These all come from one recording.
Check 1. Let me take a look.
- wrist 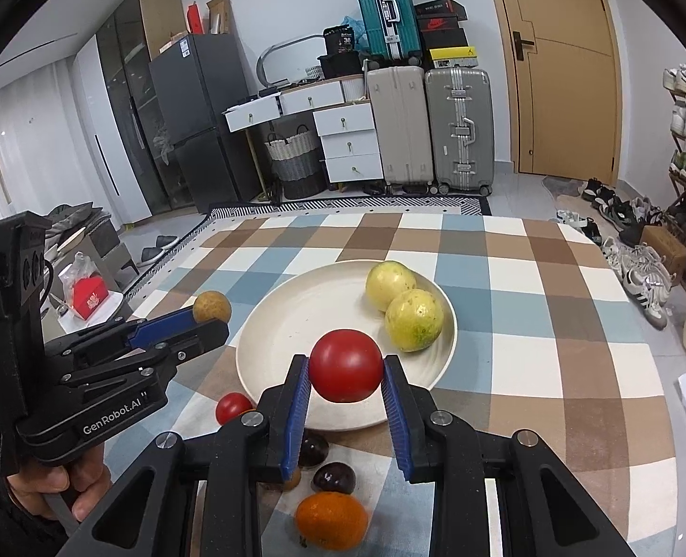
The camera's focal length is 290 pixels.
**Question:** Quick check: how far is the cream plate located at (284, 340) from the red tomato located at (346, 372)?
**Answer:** Approximately 204 mm

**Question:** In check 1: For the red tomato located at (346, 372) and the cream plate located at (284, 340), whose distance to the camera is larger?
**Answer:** The cream plate

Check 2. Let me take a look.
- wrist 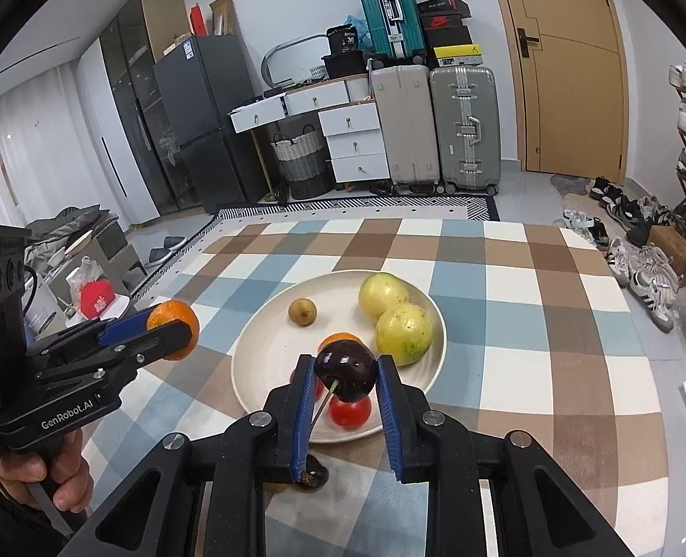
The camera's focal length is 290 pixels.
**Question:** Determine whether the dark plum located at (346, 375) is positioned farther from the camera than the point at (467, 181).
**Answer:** Nope

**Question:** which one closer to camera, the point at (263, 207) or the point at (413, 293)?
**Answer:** The point at (413, 293)

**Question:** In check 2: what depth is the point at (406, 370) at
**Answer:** Approximately 259 mm

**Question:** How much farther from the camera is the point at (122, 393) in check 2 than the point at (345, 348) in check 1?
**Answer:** 178 mm

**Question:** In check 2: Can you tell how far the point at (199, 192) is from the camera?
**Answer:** Approximately 2344 mm

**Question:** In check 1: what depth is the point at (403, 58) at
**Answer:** Approximately 1570 mm

